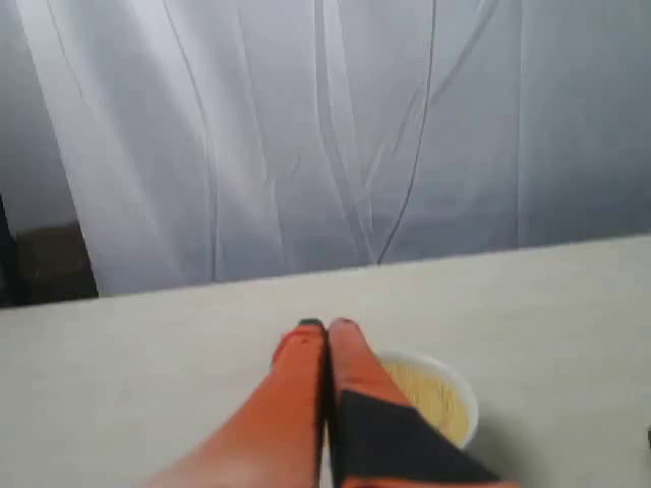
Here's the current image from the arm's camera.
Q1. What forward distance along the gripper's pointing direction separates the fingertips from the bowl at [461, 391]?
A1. 20.8 cm

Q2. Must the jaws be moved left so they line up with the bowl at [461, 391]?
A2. no

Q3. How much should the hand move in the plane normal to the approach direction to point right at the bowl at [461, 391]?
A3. right: 10.1 cm, down: 18.0 cm

